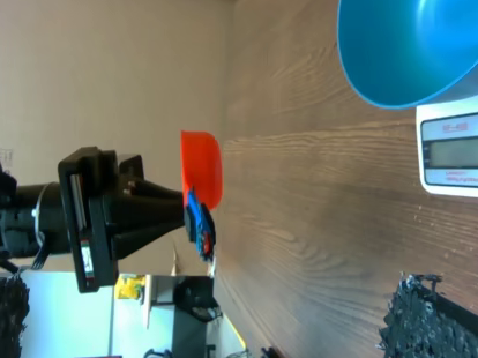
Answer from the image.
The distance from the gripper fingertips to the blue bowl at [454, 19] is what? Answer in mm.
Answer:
~294 mm
